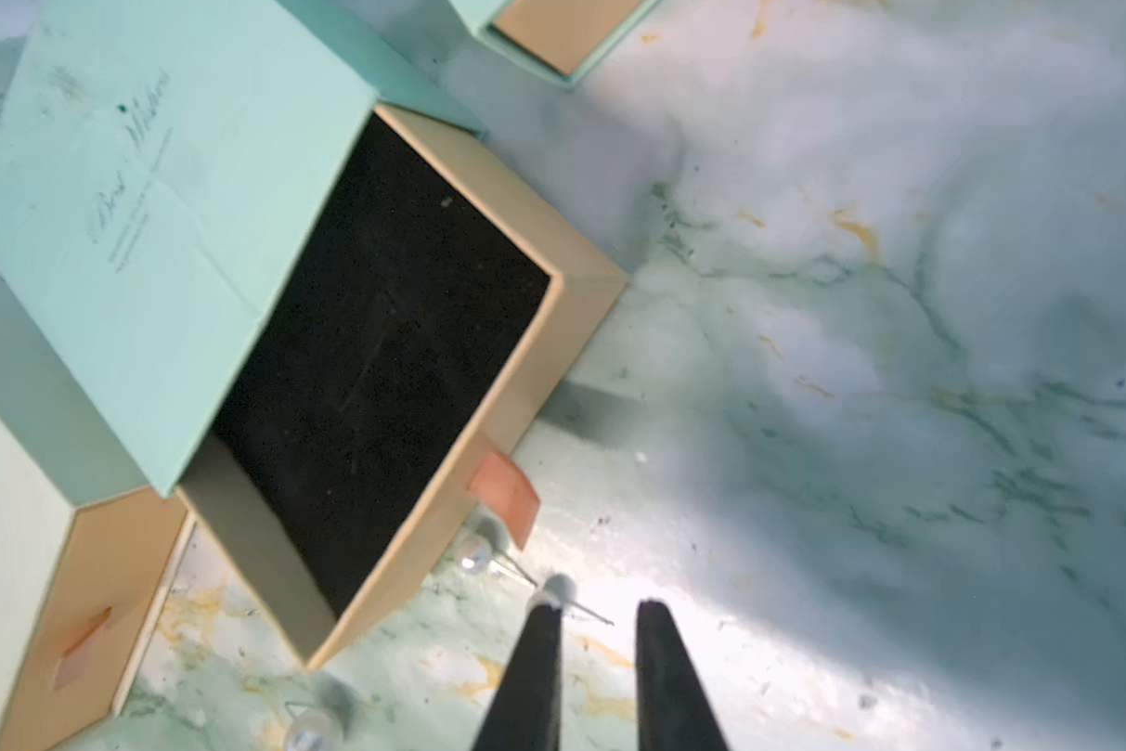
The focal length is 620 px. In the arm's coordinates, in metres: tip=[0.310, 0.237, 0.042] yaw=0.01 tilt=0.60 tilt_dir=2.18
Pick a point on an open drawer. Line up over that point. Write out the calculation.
Open drawer: pixel (386, 356)
Spot straight below the gripper: (638, 562)
Error right in the picture ≈ -0.045 m
Error up in the picture ≈ 0.038 m
Picture right, in the arm's axes = (cos(yaw), sin(yaw)) = (cos(0.01), sin(0.01)) = (1.000, 0.010)
Picture up, in the arm's axes = (-sin(yaw), cos(yaw)) = (-0.010, 1.000)
Move = error right × picture right + error up × picture up = -0.045 × (1.000, 0.010) + 0.038 × (-0.010, 1.000) = (-0.045, 0.038) m
New position = tip + move = (0.310, 0.237) + (-0.045, 0.038) = (0.265, 0.275) m
Length of the move = √((-0.045)² + 0.038²) = 0.059 m
Lined up before the move (within 0.02 m)? 0.059 ≥ 0.02, so no
